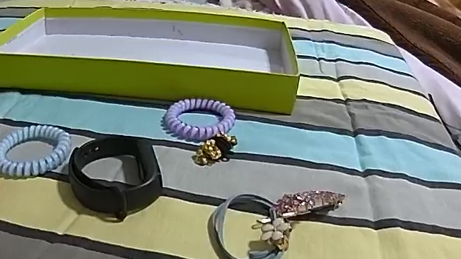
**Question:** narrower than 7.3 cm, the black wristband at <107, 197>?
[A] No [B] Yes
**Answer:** B

